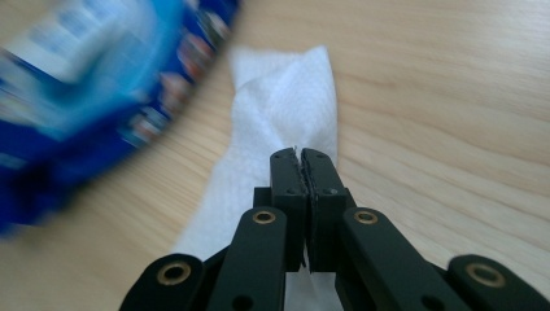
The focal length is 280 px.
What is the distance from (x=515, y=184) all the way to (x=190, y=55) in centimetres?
14.7

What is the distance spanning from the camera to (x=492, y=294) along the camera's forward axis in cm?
4.9

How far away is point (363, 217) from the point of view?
0.235 ft

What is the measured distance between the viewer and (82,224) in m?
0.140

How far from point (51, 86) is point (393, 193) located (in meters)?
0.177

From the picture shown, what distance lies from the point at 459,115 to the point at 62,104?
193 millimetres

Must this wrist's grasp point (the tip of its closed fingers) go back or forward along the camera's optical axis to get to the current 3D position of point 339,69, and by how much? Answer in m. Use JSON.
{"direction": "forward", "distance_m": 0.030}

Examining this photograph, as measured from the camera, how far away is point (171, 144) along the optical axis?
0.148 meters

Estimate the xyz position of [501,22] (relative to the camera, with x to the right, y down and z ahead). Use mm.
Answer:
(106, -62, 130)

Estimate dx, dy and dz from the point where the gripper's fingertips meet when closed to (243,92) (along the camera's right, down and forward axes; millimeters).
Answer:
(-24, -39, 24)

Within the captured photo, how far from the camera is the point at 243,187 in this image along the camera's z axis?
110 millimetres

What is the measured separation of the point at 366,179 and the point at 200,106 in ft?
0.315

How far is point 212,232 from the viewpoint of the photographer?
10.5 centimetres

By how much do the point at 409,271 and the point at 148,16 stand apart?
0.176 m

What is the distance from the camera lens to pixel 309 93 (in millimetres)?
122

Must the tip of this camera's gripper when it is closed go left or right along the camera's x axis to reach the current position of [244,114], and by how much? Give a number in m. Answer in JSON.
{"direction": "left", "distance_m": 0.022}

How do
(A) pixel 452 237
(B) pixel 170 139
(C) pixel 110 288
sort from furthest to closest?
(B) pixel 170 139
(C) pixel 110 288
(A) pixel 452 237

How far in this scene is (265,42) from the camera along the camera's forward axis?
0.167m

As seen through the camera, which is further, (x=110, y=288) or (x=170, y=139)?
(x=170, y=139)

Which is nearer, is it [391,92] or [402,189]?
[402,189]

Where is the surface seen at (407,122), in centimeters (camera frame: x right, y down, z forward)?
(5.7, -1.4, 11.9)

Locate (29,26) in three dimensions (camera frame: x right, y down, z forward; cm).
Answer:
(-23.2, -12.3, 26.6)

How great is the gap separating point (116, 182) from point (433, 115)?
0.156 meters

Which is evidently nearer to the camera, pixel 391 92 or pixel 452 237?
pixel 452 237

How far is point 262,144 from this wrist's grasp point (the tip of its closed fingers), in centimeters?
1.9

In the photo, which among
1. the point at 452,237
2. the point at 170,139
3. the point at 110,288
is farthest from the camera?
the point at 170,139

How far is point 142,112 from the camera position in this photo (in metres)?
0.134
